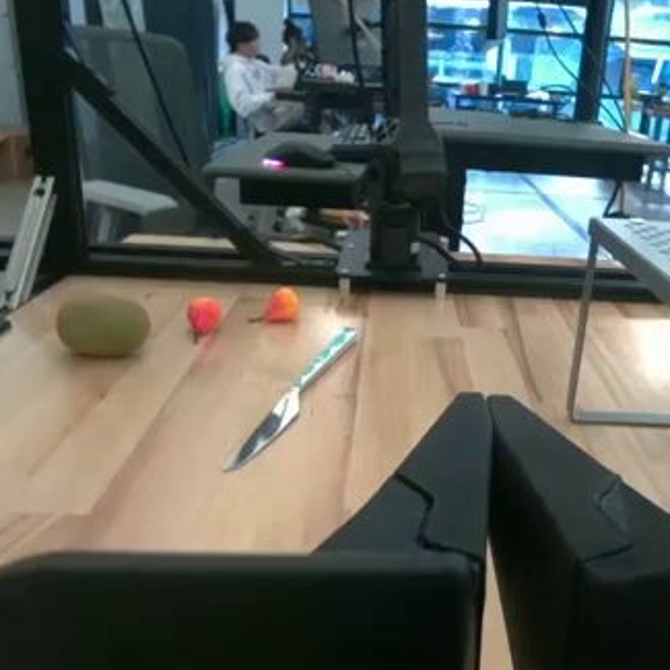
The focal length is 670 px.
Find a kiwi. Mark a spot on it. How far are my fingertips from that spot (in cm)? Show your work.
Where the fingertips would meet: pixel (495, 419), depth ≈ 10.9 cm
Kiwi: pixel (104, 324), depth ≈ 53.7 cm
Ahead = object depth - fingertip depth = 53.7 - 10.9 = 42.8 cm
Right of the fingertips ≈ -27.3 cm
Down from the fingertips ≈ -0.3 cm
Total distance = √(ahead² + right² + down²) = √(42.8² + (-27.3)² + (-0.3)²) = 50.8 cm
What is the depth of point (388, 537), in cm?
6.1
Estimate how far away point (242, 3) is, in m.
4.860
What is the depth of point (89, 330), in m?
0.535
